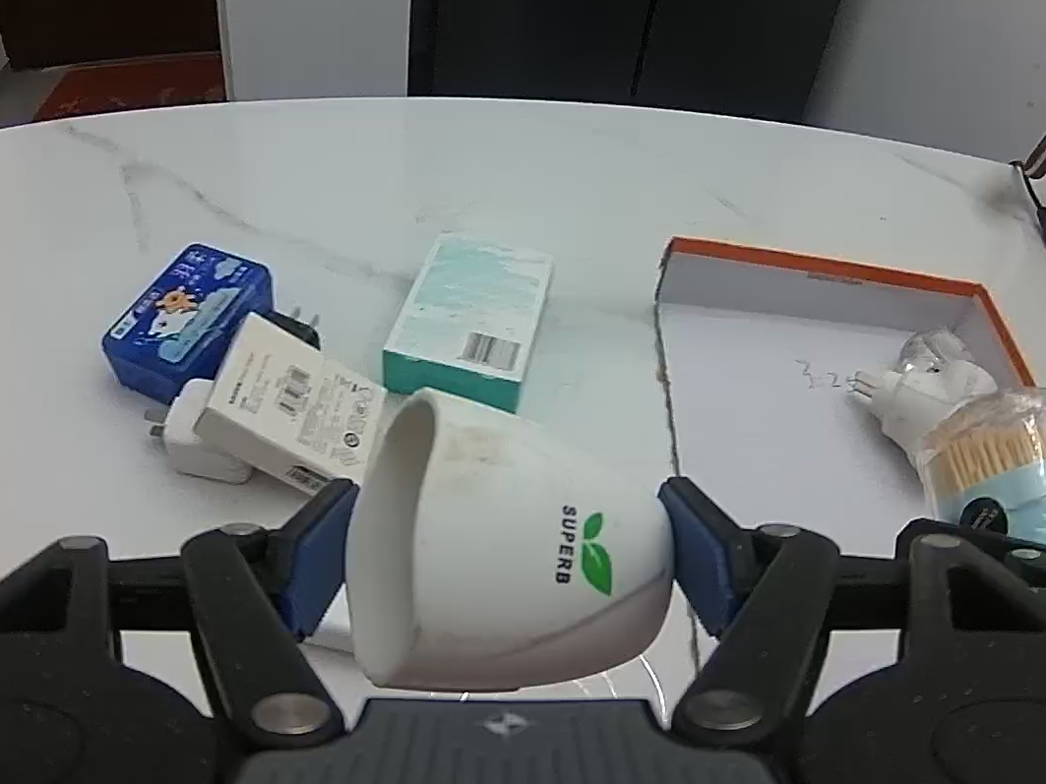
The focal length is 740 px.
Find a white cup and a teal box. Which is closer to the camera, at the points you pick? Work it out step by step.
White cup: pixel (495, 541), depth ≈ 11.1 cm
Teal box: pixel (470, 320), depth ≈ 37.5 cm
Compare the depths: 11.1 < 37.5
Closer to the camera: white cup
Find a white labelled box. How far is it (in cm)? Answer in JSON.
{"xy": [298, 408], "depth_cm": 31.1}
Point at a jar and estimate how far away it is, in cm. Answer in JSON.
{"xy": [1012, 472], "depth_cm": 14.7}
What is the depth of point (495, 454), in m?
0.119
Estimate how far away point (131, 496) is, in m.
0.311
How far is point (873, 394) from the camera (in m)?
0.379
